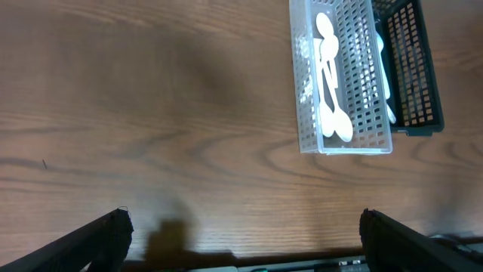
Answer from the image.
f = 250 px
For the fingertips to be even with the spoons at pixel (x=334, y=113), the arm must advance 36.2 cm.
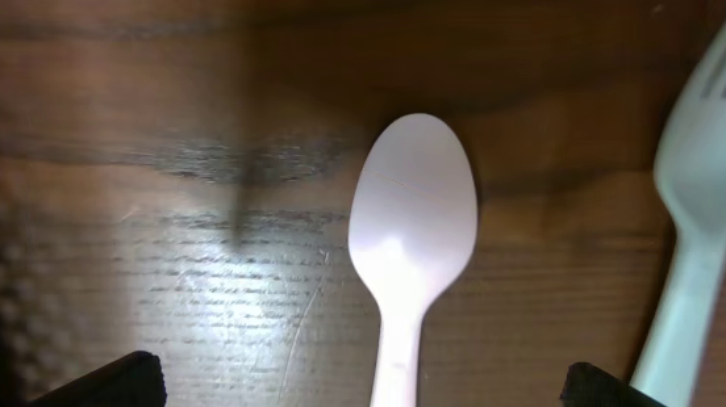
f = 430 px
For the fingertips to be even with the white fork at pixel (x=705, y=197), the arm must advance 3.8 cm.
